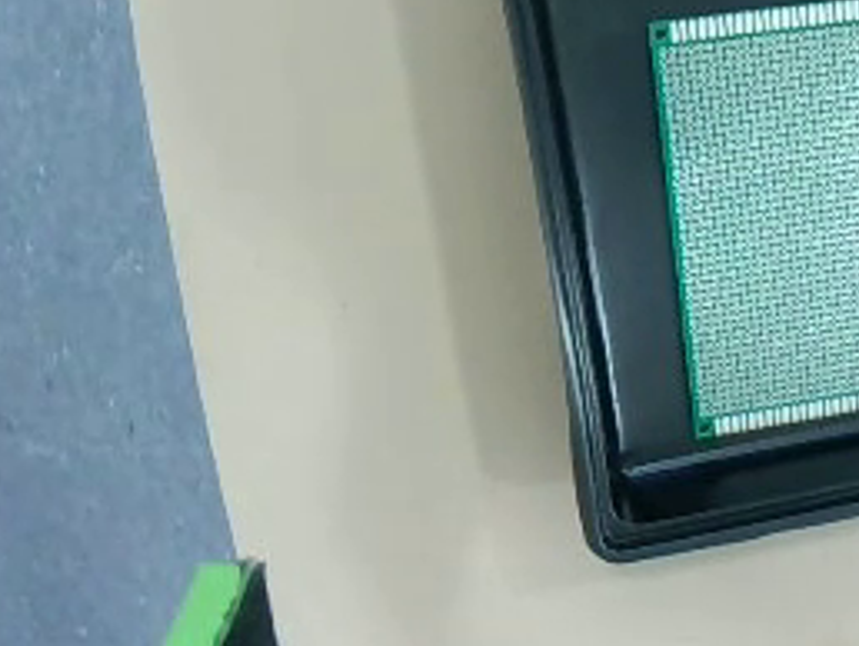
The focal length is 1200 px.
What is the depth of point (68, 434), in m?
1.222
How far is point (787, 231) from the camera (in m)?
0.327
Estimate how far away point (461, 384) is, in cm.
33.0
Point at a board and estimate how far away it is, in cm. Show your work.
Pixel: (804, 221)
Endpoints: (790, 7), (836, 414)
Span in pixels = √((836 - 790)² + (414 - 7)²) = 410 px
True span ≈ 11.7 cm
Distance = focal length × true span / span in pixels = 1200 × 11.7 / 410 = 34.2 cm
